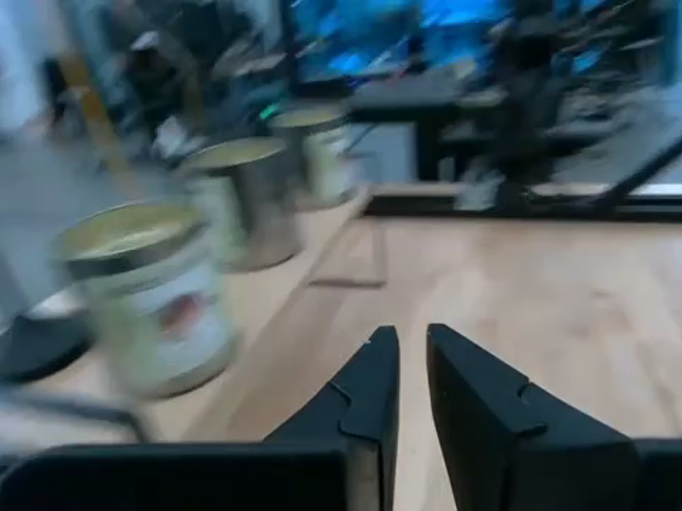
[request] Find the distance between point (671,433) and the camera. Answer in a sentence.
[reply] In this image, the depth of point (671,433) is roughly 0.352 m.
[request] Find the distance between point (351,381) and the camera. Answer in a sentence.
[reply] In this image, the depth of point (351,381) is roughly 0.075 m.
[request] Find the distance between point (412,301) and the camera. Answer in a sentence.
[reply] In this image, the depth of point (412,301) is roughly 0.566 m.
